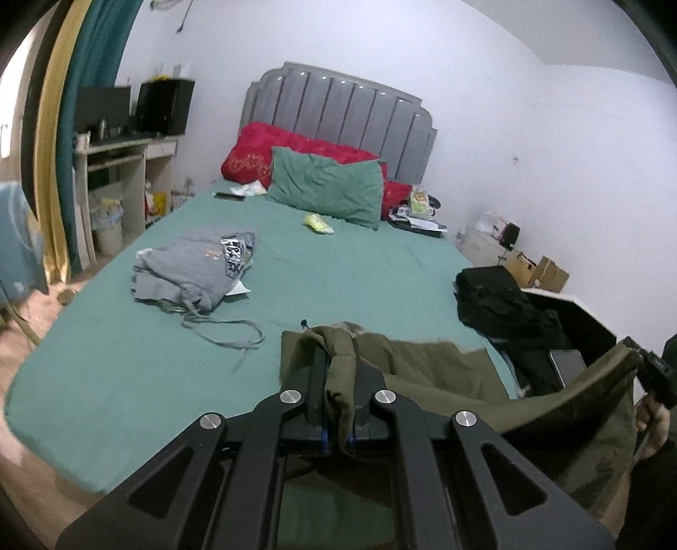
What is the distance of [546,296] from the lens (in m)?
0.997

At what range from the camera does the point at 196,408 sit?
1.096 feet

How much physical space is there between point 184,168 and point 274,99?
85.5 centimetres

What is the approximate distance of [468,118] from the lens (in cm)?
161.6

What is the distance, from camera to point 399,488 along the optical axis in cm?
4.4

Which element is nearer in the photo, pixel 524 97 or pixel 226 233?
pixel 226 233

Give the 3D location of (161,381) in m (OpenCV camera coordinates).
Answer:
(-0.298, 0.178, 0.346)

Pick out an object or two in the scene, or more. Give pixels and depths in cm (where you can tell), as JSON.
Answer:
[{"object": "olive garment", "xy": [427, 368]}, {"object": "bed", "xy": [330, 271], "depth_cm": 81.5}]

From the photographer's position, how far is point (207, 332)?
474 mm

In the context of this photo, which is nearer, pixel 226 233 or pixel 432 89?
pixel 226 233

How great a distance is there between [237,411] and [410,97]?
6.670 ft

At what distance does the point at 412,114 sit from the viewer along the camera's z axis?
156.7 cm

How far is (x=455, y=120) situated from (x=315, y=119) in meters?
1.092

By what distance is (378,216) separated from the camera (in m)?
1.269

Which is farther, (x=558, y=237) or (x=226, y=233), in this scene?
(x=558, y=237)

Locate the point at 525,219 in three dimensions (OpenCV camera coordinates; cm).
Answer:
(192.9, -59.4, 209.7)

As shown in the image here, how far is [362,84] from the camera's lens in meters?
1.446

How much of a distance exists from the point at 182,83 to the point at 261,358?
1782 mm
